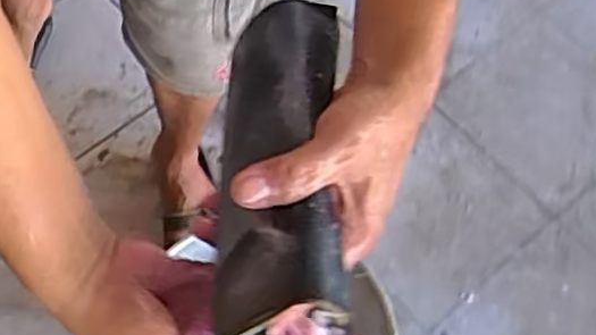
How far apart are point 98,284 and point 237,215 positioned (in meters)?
0.087

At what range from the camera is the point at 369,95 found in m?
0.433

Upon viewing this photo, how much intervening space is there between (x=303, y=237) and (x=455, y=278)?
2.936 ft

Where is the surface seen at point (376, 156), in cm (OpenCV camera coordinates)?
(4.2, -0.6, 41.7)

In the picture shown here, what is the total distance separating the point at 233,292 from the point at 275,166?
0.071 meters

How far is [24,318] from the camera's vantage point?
1.164 meters

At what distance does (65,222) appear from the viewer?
42.0 cm

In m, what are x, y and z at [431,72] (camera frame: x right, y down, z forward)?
(0.076, -0.054, 0.443)

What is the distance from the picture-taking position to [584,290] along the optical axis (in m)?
1.241

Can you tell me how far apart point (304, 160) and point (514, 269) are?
3.072ft

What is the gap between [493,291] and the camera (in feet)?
4.058

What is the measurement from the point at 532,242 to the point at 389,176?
36.25 inches

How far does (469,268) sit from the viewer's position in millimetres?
1244

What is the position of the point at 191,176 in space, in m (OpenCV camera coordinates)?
(-0.168, 0.015, 1.202)

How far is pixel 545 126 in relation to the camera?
4.505 ft

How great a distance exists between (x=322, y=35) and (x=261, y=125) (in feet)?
0.262

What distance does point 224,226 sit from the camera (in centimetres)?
44.6

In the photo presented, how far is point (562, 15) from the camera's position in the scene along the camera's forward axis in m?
1.493
